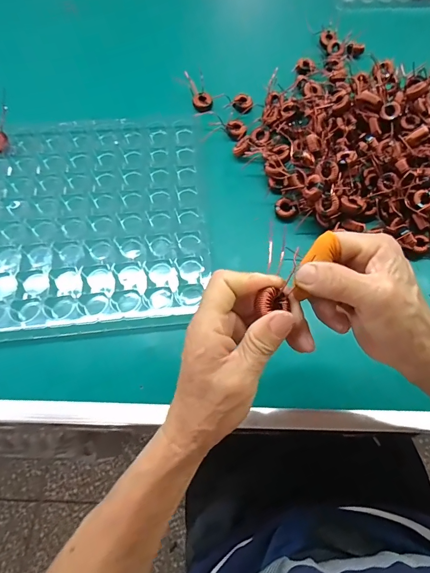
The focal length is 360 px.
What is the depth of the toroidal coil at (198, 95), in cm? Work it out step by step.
Edge pixels: (187, 71), (198, 112)
Actual size ≈ 6.1 cm
Apparent size = √((198 − 187)² + (112 − 71)²) = 42 px
Depth = focal length × actual size / apparent size = 360 × 6.1 / 42 = 52.3 cm
